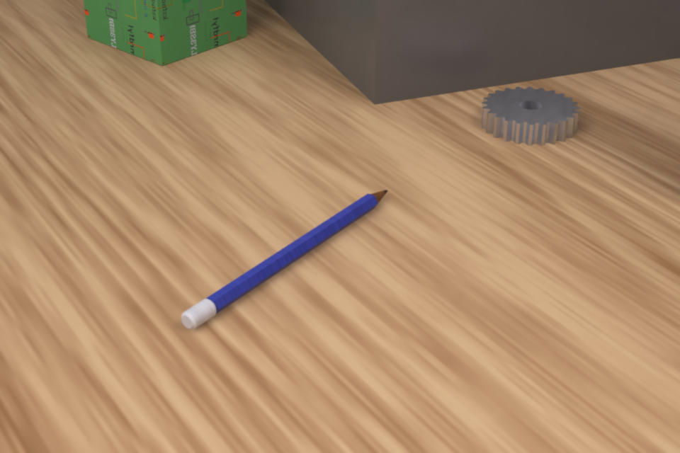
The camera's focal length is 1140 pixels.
I'd like the distance from the camera to the gear at x=530, y=116. (in cm) Roughly is fine. -> about 58 cm
depth from camera for the pencil at x=278, y=261
(in cm) Roughly is fine. -> about 46 cm
Taking 80 cm as the threshold, is the surface at x=484, y=451 beyond it from the camera? -> nope
what is distance between the surface at x=458, y=4 and the gear at x=530, y=116
(in cm) Roughly is fine. -> about 8 cm
how far away is the surface at x=678, y=424 from the camera in this shot
(in cm) Roughly is fine. -> about 38 cm
how much deeper in the frame is the surface at x=475, y=260 than the surface at x=576, y=434
(in cm) Roughly is fine. -> about 10 cm
Can you estimate how far the surface at x=678, y=424 is from the pencil at x=278, y=261? (in cm) Roughly is fine. -> about 17 cm
Find the real distance, not the image one, between the surface at x=361, y=110 and the surface at x=475, y=260. (in cm) Roughly is fine. -> about 16 cm
